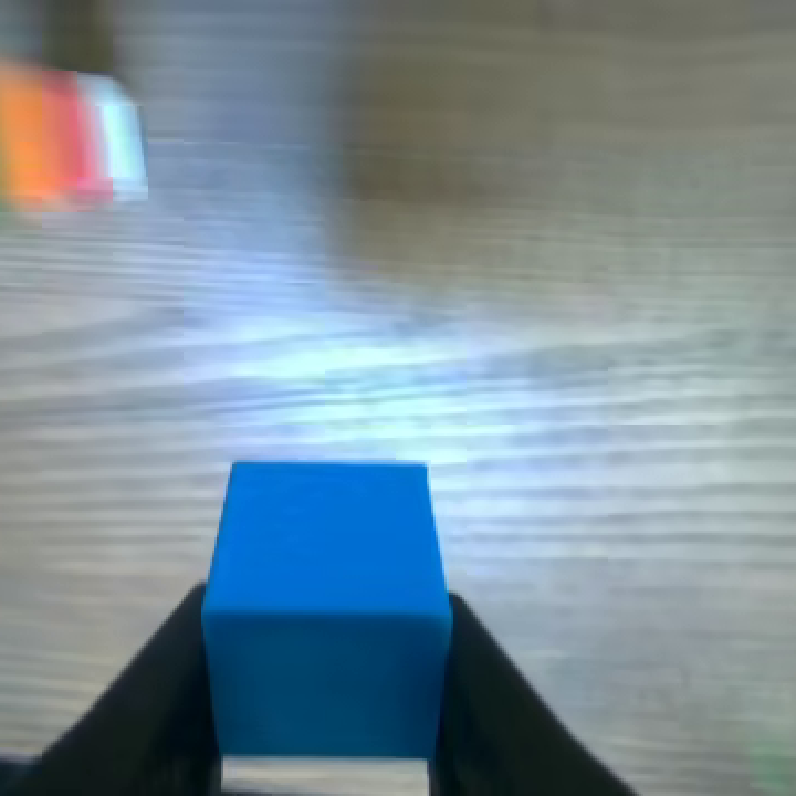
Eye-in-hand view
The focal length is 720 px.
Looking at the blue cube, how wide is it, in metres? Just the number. 0.026
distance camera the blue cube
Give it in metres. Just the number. 0.077
